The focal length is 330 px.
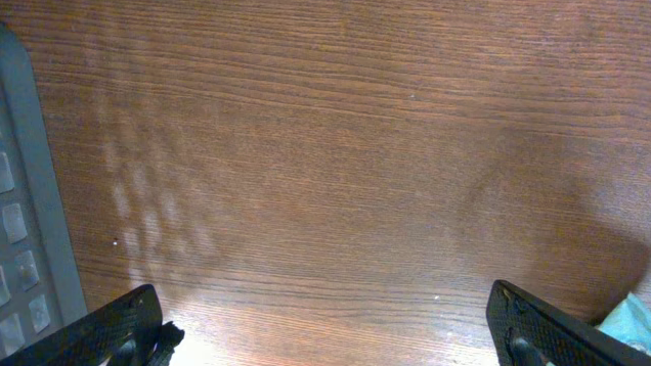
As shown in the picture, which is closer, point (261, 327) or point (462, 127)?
point (462, 127)

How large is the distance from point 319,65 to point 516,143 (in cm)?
14.9

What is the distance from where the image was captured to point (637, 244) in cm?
23.9

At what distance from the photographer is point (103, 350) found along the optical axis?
0.07 meters

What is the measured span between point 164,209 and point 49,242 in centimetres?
9.6

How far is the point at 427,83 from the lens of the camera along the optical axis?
230 mm

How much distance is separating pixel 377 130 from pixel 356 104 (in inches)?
0.93

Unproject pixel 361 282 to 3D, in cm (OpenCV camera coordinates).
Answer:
(3.0, 8.1, 27.1)

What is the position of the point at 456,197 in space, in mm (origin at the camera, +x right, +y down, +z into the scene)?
(97, 11, 246)

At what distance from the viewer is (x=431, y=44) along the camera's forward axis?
224 mm

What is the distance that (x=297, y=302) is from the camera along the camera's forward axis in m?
0.28

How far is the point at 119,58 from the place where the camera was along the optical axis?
251mm

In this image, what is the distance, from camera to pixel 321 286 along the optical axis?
0.905 feet

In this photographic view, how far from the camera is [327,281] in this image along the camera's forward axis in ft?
0.90

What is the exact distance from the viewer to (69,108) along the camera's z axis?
0.870ft

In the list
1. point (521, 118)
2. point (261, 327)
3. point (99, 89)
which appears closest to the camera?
point (521, 118)

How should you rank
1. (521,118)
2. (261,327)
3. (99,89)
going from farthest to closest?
(261,327) > (99,89) > (521,118)

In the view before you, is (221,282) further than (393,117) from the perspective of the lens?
Yes

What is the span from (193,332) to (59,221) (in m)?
0.15

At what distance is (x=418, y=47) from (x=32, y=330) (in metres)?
0.34

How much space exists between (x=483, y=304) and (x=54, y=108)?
1.244ft

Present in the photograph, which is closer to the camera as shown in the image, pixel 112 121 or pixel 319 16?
pixel 319 16

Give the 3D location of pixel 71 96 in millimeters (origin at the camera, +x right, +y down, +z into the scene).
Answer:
(-202, -69, 263)
